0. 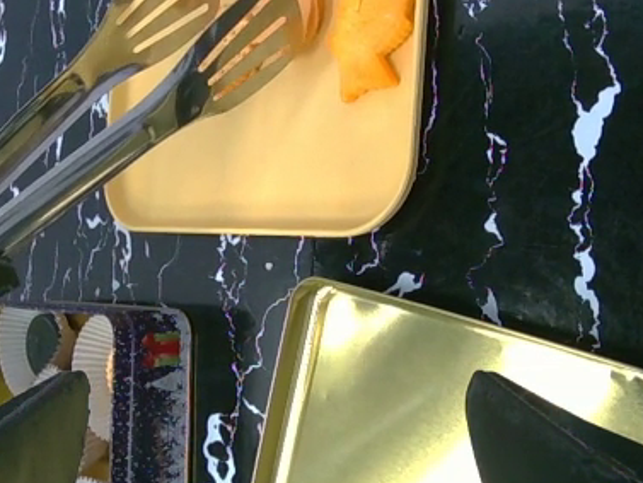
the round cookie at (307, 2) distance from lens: 329 millimetres.
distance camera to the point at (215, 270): 379 millimetres.
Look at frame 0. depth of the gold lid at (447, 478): 284 millimetres.
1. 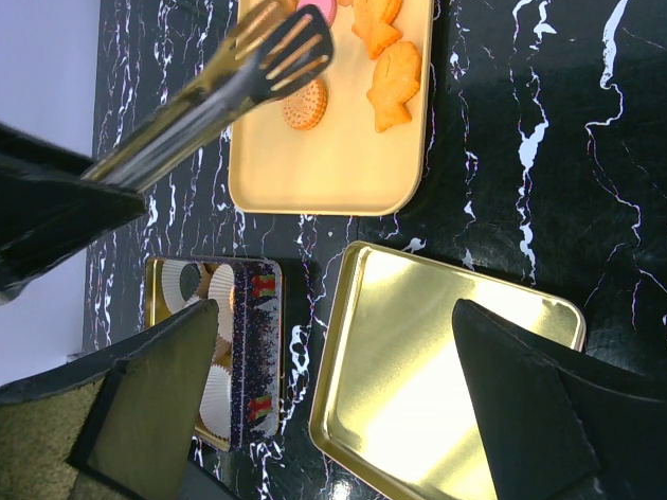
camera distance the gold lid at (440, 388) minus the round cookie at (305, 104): -72 millimetres.
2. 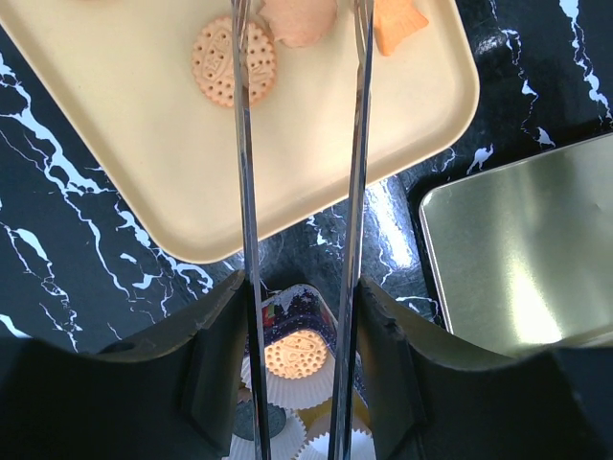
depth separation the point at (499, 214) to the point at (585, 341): 39 millimetres.
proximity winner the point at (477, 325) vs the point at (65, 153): The point at (65, 153).
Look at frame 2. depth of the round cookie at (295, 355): 271 millimetres.
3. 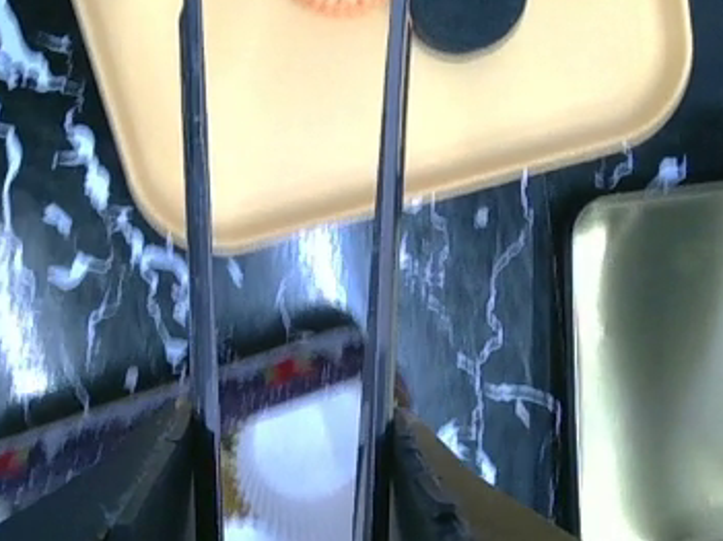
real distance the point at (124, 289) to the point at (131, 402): 45 millimetres.
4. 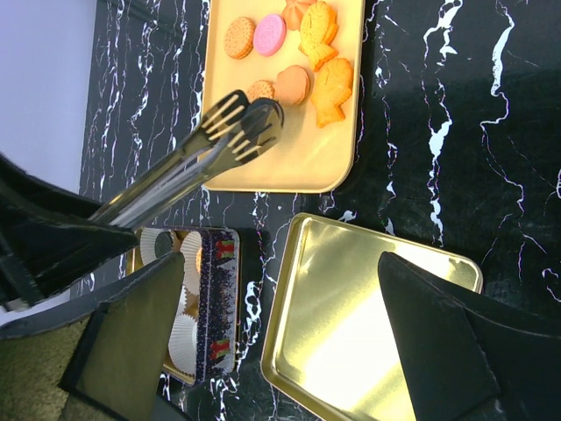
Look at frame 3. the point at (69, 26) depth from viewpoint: 284 millimetres.
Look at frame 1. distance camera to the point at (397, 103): 297 millimetres.
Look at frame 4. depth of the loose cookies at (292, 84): 342 millimetres.
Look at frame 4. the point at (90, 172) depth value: 693 millimetres.
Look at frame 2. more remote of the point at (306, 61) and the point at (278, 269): The point at (278, 269).
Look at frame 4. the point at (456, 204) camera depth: 258 millimetres.
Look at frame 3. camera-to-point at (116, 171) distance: 297 millimetres.
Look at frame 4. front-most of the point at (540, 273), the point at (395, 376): The point at (540, 273).
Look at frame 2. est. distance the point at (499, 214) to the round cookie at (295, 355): 175 millimetres.
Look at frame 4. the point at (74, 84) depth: 747 millimetres.
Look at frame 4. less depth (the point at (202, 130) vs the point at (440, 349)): The point at (440, 349).
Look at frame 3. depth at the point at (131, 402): 310 millimetres.
